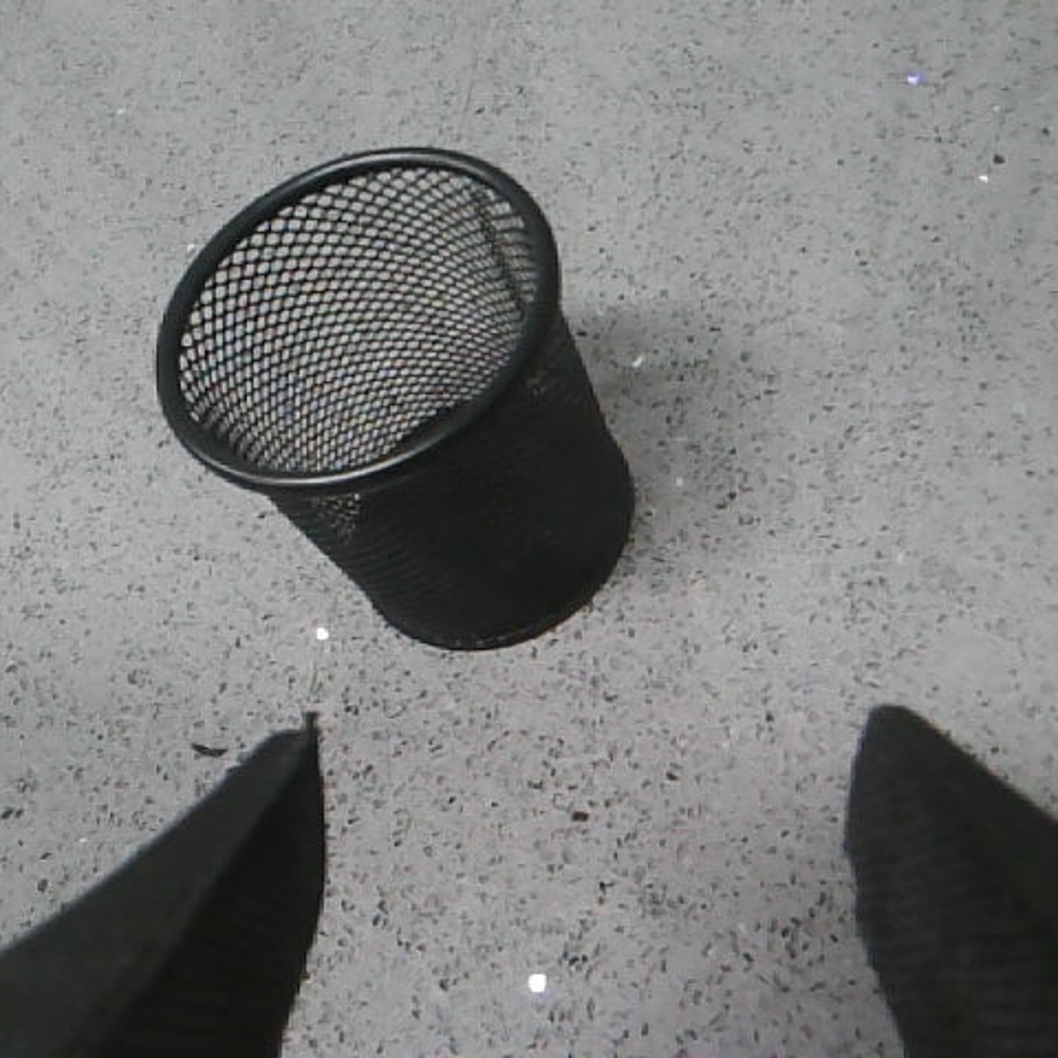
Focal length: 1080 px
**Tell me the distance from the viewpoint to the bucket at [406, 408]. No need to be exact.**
31 cm

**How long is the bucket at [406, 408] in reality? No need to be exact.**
12 cm

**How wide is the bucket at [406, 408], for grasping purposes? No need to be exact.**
8 cm

